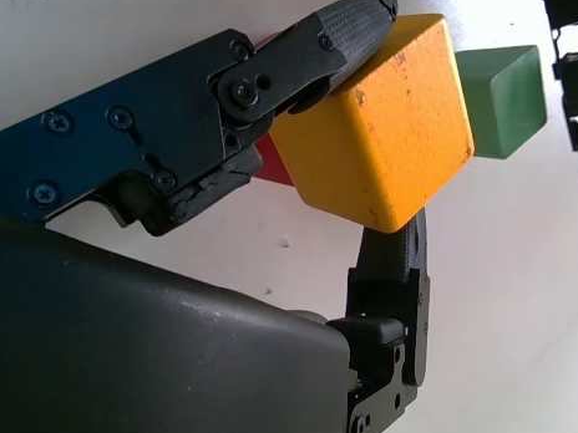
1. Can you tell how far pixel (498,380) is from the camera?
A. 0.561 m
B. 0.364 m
B
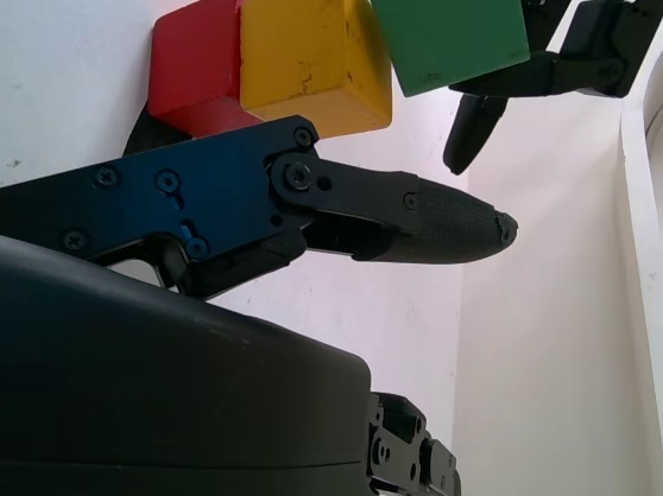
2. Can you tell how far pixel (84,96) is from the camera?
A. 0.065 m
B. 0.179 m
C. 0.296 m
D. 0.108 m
B
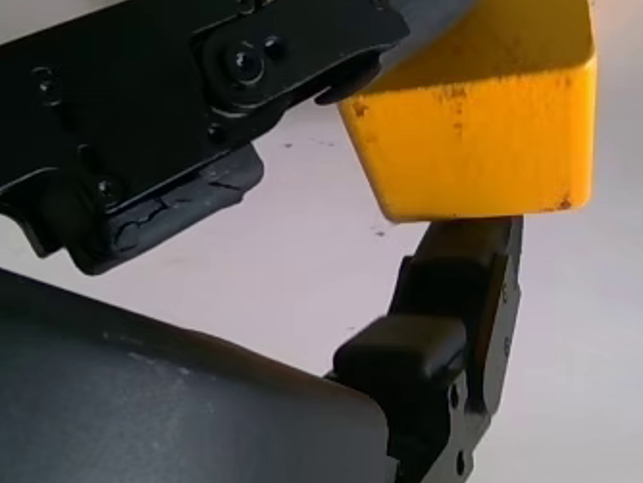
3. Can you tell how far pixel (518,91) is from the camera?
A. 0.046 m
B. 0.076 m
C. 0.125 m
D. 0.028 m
C
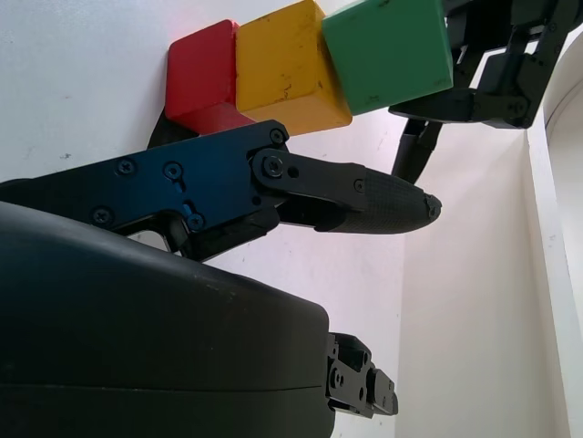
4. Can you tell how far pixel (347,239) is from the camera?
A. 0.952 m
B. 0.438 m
B
